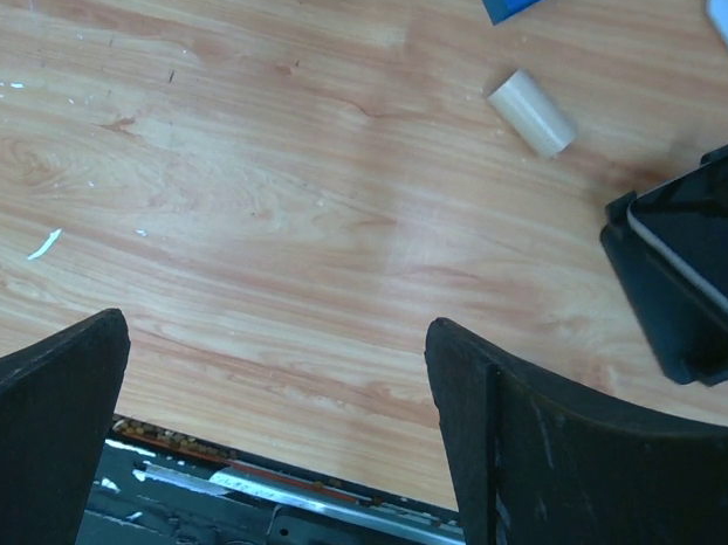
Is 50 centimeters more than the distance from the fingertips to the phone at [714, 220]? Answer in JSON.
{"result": true}
